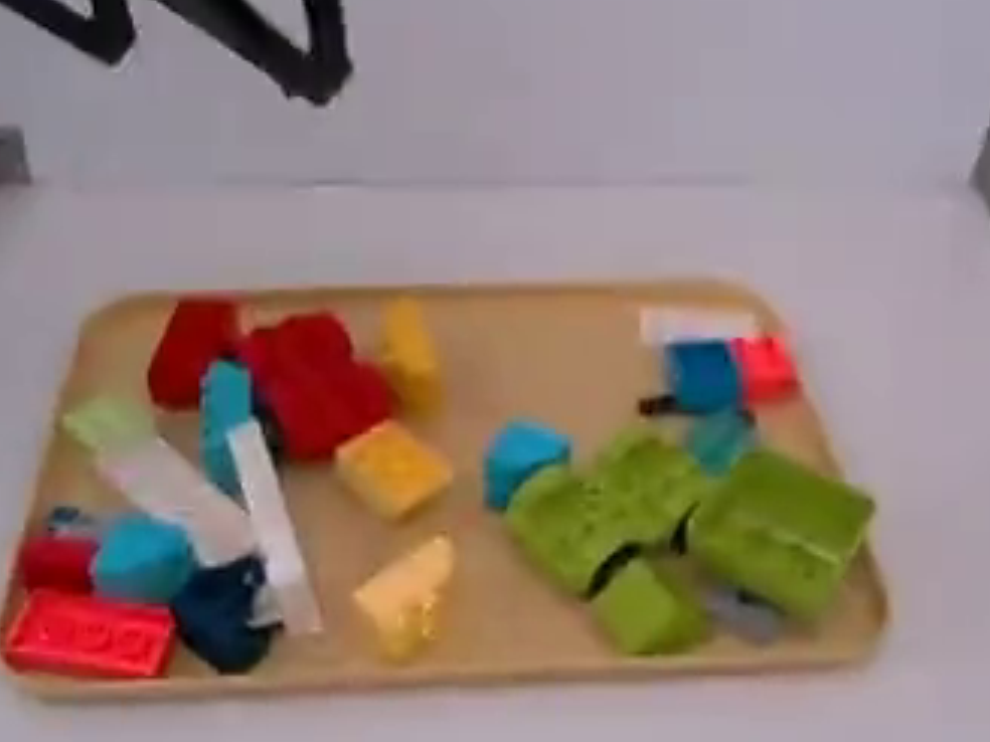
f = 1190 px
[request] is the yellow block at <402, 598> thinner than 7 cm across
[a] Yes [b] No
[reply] a
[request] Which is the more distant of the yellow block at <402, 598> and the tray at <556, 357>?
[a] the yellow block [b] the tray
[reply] b
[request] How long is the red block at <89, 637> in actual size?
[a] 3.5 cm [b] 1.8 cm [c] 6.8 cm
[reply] c
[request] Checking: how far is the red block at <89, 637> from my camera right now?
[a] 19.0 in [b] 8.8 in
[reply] a
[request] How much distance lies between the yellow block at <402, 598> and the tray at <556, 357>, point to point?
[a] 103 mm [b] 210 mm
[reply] b
